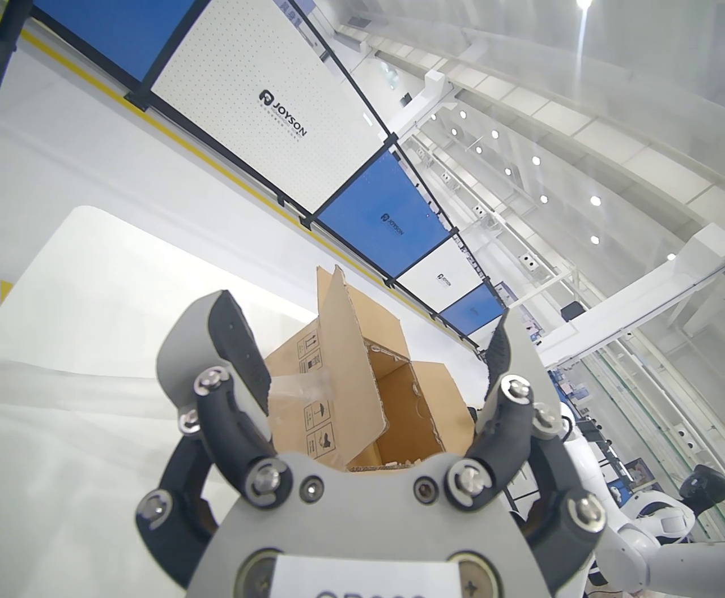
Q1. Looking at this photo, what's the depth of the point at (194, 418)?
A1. 7.8 cm

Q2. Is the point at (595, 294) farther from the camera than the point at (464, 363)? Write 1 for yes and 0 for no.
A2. 1

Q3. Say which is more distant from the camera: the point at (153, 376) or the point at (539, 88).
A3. the point at (539, 88)

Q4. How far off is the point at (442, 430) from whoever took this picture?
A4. 55.4 cm

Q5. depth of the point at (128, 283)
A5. 40.0 cm

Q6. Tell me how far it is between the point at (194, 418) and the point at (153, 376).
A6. 37.4 cm

